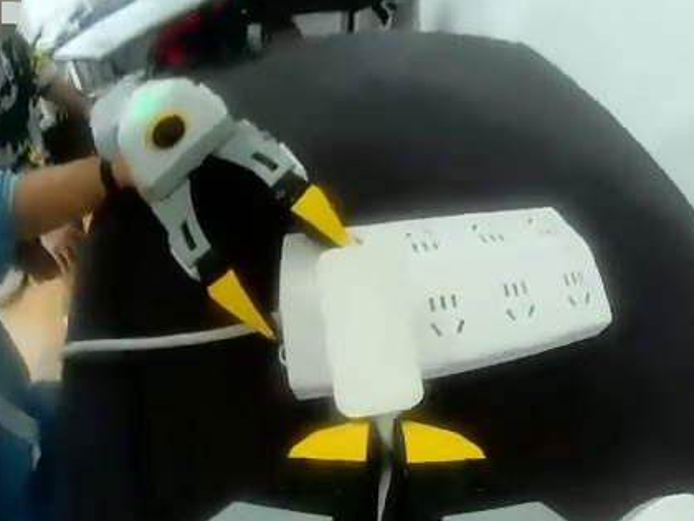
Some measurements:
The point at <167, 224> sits 8.4 inches from the camera.
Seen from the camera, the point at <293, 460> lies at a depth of 3.1 inches.
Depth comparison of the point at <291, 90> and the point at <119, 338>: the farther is the point at <291, 90>.
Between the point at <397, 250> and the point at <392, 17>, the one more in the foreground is the point at <397, 250>.
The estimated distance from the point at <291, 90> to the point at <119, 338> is 13.1 inches.
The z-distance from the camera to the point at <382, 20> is 43.2 inches.
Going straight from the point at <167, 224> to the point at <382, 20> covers 50.0 inches.
